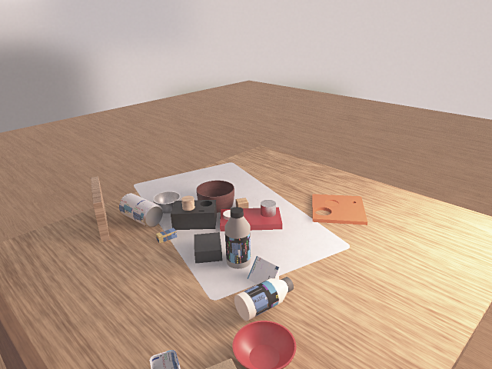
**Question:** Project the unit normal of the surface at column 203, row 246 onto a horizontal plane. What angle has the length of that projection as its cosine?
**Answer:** 90°.

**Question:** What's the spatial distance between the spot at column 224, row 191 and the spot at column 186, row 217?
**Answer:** 21.0 cm.

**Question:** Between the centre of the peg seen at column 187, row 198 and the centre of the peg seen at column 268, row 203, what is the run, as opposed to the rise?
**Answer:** 22.1 cm.

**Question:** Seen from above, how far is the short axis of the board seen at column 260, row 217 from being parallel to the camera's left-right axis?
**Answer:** 89°.

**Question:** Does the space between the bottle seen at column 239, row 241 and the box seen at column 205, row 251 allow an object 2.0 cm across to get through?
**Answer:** No.

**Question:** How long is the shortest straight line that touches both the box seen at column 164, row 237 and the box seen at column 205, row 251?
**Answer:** 6.4 cm.

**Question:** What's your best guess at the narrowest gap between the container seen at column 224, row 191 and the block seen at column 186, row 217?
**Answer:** 0.7 cm.

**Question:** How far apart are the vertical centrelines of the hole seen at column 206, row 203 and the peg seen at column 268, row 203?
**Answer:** 17.4 cm.

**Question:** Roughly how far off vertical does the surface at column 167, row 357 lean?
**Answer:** 0°.

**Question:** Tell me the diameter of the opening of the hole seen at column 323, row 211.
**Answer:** 5.0 cm.

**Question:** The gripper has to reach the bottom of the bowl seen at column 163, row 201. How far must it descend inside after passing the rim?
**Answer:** 3.6 cm.

